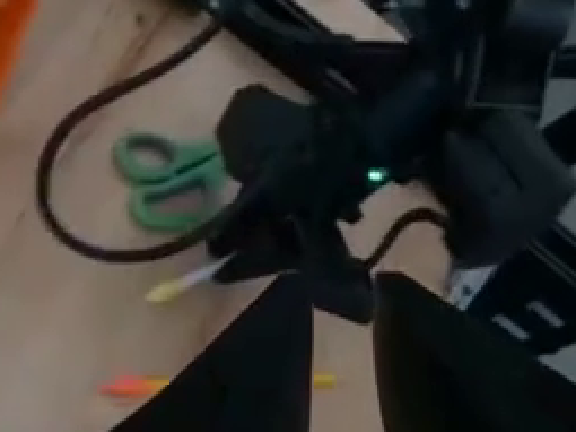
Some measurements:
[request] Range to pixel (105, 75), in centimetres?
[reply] 53.2 centimetres
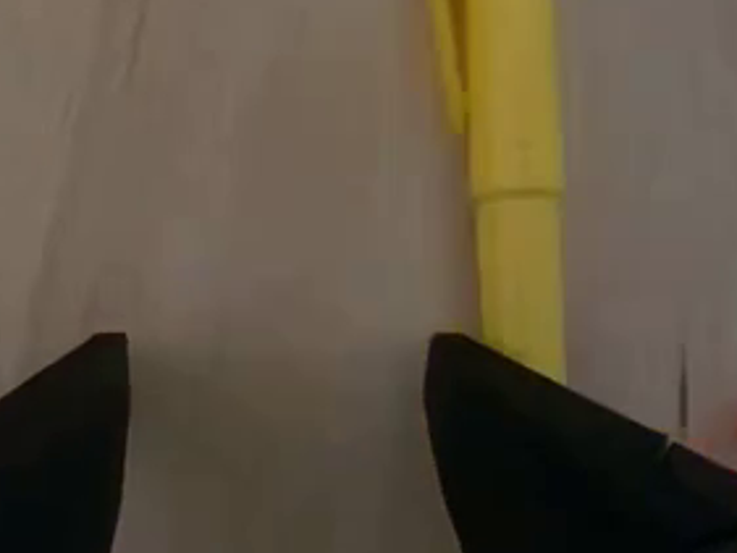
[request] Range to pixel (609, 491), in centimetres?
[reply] 7.3 centimetres
